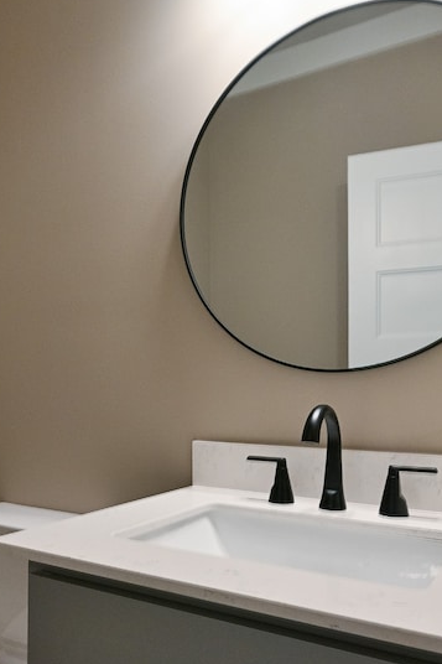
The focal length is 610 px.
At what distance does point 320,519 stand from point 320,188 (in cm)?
64

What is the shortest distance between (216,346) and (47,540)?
62 cm

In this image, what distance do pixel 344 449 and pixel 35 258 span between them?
0.98m

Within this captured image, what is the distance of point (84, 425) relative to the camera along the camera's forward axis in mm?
1520

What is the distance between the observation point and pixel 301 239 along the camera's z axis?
1262mm

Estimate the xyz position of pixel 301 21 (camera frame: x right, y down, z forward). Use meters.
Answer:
(0.16, -0.62, 1.29)

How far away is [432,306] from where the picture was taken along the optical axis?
3.68 ft

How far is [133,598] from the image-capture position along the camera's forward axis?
74 cm

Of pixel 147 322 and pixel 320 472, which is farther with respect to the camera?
pixel 147 322

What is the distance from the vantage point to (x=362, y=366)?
117 cm

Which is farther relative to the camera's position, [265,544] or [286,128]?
[286,128]

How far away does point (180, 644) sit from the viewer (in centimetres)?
70

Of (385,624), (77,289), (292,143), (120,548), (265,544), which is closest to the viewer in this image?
(385,624)

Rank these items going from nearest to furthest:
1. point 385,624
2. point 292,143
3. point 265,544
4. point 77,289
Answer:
point 385,624 < point 265,544 < point 292,143 < point 77,289

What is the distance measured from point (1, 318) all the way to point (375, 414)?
42.6 inches

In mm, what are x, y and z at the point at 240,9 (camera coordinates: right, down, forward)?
(38, -682, 1371)

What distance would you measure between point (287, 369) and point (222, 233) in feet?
1.09

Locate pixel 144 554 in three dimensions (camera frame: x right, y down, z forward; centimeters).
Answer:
(-10, 29, 78)

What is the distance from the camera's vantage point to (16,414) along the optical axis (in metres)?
1.65

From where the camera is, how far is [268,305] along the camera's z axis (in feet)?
4.19

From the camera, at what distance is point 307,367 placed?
1220 mm

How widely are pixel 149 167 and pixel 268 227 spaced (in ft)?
1.18
